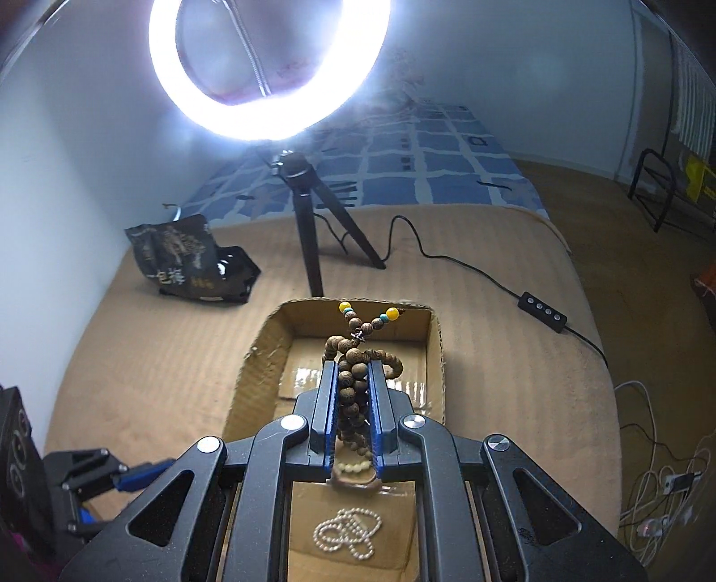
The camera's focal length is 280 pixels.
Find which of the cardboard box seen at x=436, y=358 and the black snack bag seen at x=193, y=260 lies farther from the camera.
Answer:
the black snack bag
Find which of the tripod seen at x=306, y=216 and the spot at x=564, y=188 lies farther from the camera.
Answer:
the spot at x=564, y=188
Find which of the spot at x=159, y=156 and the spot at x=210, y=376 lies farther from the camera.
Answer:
the spot at x=159, y=156
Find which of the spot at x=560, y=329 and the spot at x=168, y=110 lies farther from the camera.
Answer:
the spot at x=168, y=110
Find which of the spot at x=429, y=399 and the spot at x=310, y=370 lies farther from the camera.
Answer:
the spot at x=310, y=370
